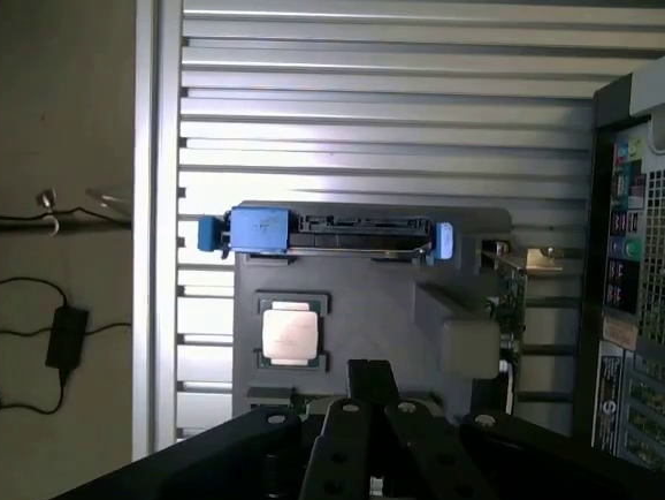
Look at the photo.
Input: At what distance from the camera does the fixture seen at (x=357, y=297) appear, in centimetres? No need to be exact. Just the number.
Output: 36
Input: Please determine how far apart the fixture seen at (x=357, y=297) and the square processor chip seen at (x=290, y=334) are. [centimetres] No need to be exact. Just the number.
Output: 6
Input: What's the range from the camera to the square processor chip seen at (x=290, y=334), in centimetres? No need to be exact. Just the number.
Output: 35
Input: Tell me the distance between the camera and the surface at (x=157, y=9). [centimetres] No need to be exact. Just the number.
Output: 36
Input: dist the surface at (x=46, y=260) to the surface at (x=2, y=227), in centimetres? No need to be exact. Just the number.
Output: 15
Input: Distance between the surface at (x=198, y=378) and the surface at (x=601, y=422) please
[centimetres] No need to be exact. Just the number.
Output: 32
